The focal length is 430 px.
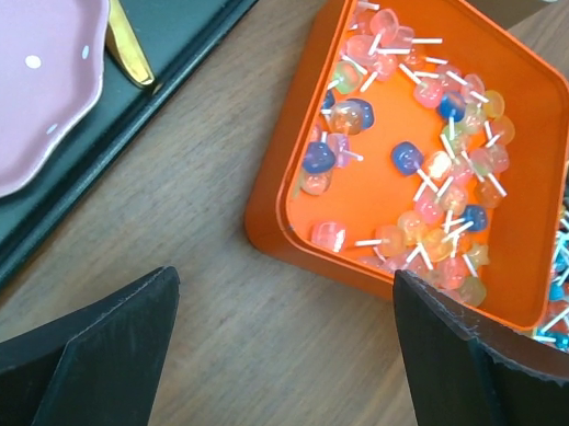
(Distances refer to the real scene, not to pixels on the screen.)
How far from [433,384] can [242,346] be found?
154 mm

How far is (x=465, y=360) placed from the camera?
0.267 feet

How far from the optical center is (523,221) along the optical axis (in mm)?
291

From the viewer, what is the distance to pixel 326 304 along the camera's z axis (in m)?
0.261

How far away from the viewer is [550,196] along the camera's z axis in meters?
0.278

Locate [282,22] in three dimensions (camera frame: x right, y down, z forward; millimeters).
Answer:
(-1, -123, 274)

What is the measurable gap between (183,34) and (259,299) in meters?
0.158

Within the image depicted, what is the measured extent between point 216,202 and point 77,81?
0.298 feet

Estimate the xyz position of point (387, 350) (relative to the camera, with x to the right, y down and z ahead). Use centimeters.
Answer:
(6.7, 8.9, 27.4)

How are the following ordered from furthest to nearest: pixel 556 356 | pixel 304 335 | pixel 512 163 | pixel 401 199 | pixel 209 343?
pixel 512 163 > pixel 401 199 > pixel 304 335 > pixel 209 343 > pixel 556 356

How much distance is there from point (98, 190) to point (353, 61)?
178 mm

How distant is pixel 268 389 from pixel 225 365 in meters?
0.029

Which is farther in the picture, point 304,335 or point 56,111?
point 304,335

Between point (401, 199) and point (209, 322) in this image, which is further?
point (401, 199)

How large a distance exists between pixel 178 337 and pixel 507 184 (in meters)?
0.258

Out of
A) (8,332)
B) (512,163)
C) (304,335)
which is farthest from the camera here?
(512,163)

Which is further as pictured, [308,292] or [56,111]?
[308,292]

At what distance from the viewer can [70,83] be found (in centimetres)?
20.9

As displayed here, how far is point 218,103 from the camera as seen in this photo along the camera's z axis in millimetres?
251

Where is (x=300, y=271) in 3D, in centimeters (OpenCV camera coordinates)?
(1.0, 3.5, 25.8)

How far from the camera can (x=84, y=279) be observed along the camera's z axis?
21.4cm

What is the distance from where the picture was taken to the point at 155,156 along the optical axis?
23.4 cm

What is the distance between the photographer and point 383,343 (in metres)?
0.273
